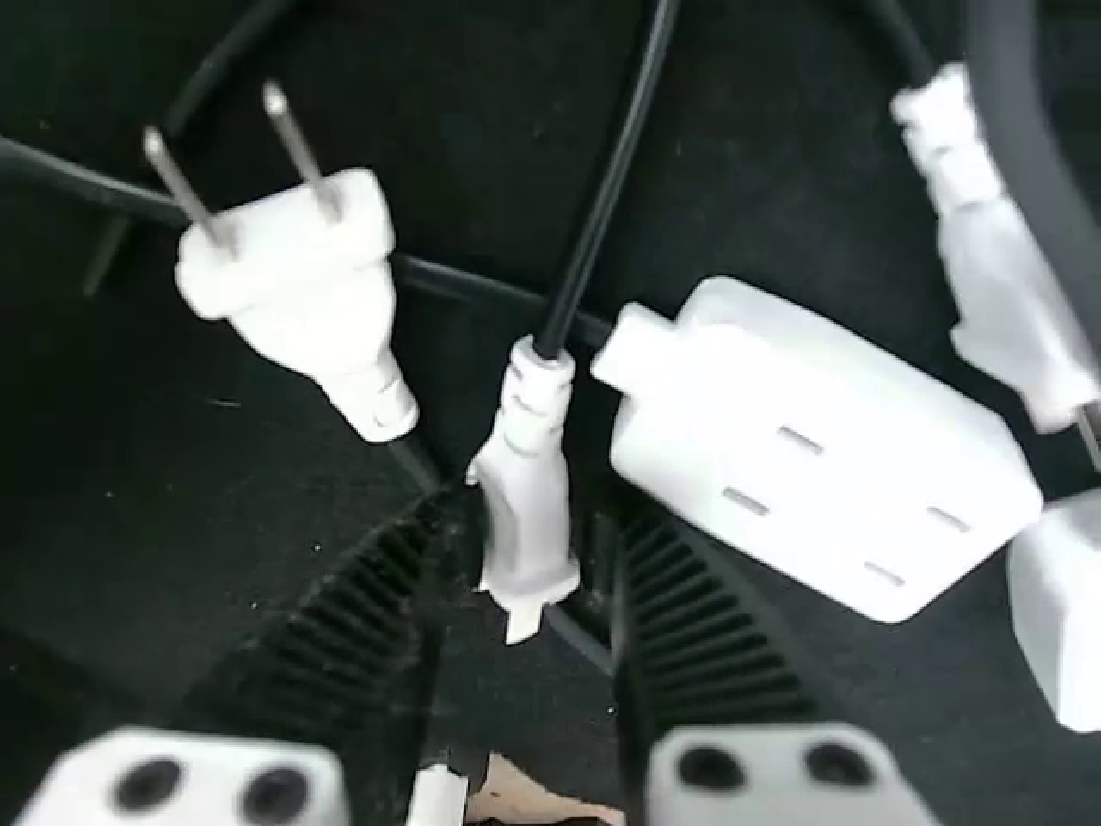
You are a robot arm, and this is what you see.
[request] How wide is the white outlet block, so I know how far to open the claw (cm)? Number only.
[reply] 3.3
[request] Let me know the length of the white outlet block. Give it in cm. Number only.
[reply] 5.8
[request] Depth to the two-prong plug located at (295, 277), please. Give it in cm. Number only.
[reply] 9.7
